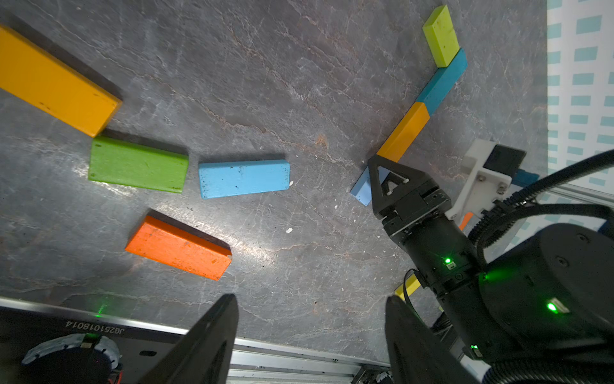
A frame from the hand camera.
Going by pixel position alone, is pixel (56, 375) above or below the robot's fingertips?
below
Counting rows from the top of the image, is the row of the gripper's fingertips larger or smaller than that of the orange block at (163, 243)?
larger
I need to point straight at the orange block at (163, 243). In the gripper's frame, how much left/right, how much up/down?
0.133 meters to the left and 0.043 meters down
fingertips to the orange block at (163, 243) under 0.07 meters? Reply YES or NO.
NO
